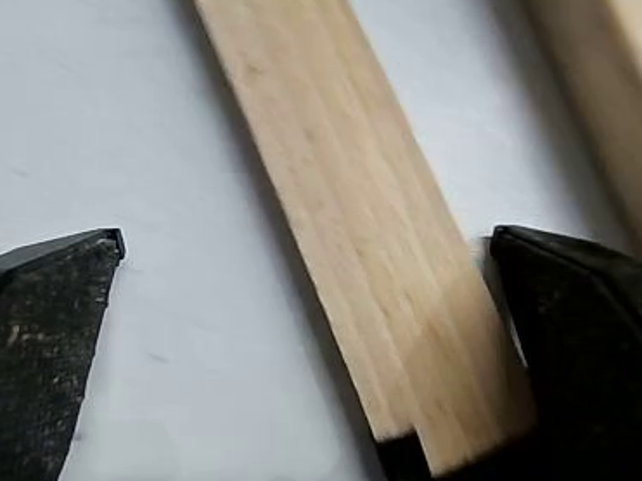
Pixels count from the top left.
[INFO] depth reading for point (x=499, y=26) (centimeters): 11
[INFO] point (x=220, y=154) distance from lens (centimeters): 10
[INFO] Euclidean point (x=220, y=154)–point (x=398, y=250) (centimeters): 4
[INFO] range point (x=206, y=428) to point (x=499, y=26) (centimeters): 10
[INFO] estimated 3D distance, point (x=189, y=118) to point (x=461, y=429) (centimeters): 8
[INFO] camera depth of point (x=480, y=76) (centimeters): 11
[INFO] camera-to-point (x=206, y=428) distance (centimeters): 10
